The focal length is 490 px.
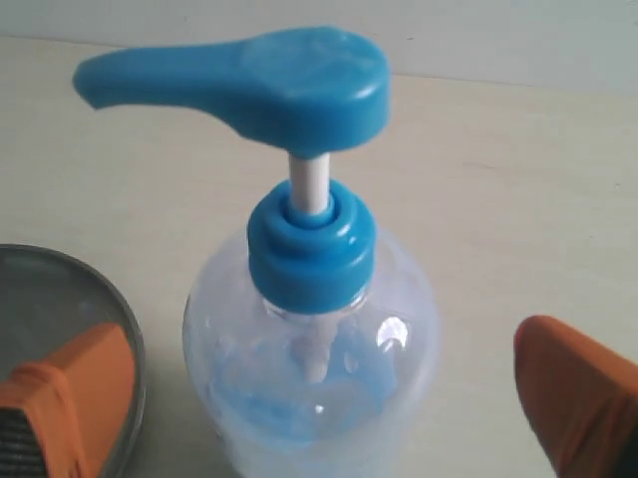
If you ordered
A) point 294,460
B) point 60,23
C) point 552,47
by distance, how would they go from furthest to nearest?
point 60,23
point 552,47
point 294,460

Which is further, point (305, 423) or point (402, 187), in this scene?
point (402, 187)

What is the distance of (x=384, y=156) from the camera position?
455 mm

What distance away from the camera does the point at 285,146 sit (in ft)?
0.312

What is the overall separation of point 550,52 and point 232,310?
0.473 m

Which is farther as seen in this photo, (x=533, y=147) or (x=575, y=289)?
(x=533, y=147)

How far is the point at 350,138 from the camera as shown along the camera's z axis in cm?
9.2

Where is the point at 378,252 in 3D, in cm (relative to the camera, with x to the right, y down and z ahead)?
(4.8, 2.5, 38.5)

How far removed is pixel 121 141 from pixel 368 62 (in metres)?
0.415

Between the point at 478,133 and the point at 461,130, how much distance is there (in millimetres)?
16

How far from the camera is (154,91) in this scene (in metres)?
0.089

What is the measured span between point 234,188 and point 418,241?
161 millimetres

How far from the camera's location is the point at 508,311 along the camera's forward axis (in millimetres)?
353

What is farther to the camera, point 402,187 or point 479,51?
point 479,51

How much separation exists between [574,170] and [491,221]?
0.107 meters

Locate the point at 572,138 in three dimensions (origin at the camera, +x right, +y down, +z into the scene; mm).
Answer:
(245, -79, 476)

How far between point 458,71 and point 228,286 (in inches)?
17.78

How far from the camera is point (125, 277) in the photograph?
363 mm

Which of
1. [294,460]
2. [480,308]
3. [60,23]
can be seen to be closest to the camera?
[294,460]

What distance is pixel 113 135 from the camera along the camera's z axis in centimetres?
46.1

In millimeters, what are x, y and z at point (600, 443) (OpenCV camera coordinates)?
(45, 35, 78)

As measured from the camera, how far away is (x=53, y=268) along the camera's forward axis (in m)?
0.356

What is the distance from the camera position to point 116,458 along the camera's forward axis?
6.6 centimetres
